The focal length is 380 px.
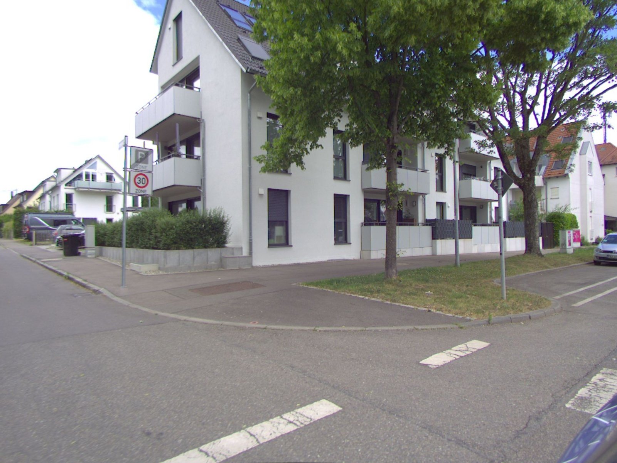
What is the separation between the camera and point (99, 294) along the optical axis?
8757mm

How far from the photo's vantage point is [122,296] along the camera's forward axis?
848cm

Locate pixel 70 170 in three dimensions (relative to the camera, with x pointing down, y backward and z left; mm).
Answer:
(-7260, -46664, 29624)

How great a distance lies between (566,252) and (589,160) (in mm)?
23549

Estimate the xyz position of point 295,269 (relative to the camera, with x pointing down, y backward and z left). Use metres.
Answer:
(1.20, -12.58, 0.42)

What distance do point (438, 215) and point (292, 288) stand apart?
648 inches

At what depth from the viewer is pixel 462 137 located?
23931mm

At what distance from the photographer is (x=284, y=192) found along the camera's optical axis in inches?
602

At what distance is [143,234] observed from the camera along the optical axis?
13.5 m

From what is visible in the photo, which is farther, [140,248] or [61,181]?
[61,181]

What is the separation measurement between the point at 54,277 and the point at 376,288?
9.77 meters

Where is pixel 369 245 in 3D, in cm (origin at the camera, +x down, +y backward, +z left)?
(62, -1782, -281)

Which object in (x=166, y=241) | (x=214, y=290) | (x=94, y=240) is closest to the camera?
(x=214, y=290)

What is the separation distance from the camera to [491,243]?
25028mm

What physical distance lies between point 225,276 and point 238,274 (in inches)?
16.1

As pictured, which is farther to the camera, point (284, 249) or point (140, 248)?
point (284, 249)

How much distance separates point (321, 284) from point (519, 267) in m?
8.35

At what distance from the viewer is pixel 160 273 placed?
1130 cm

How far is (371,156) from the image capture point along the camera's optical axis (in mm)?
12099

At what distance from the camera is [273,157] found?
9.87m

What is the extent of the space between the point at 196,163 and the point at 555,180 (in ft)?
117

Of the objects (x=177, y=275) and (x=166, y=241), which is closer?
(x=177, y=275)

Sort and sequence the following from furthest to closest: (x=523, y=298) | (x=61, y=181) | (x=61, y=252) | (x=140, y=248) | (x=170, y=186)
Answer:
(x=61, y=181), (x=61, y=252), (x=170, y=186), (x=140, y=248), (x=523, y=298)
